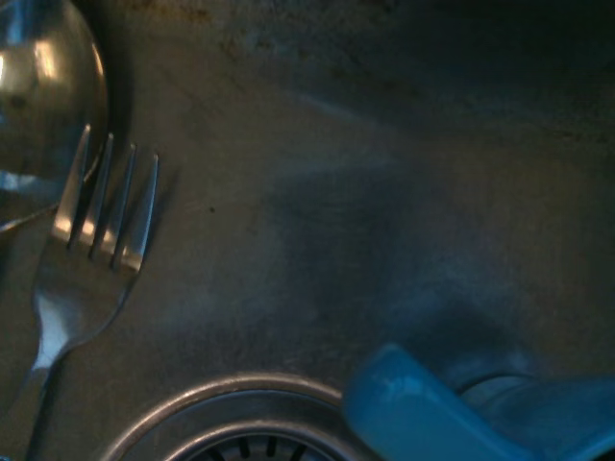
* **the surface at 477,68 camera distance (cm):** 16.7
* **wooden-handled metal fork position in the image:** No wooden-handled metal fork visible.
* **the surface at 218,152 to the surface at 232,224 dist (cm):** 2.1
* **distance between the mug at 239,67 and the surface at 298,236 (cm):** Not found.
